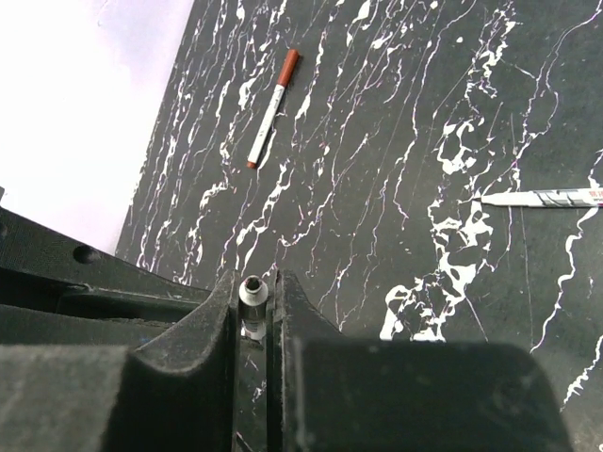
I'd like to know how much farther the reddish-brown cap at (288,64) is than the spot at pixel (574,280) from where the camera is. Just about 217 millimetres.
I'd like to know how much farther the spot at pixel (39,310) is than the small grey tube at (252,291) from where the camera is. Just about 27 millimetres.
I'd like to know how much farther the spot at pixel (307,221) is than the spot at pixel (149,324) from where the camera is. Just about 241 millimetres.
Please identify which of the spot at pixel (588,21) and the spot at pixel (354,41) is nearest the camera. The spot at pixel (588,21).
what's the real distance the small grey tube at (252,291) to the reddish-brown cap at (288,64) Around 389 millimetres.
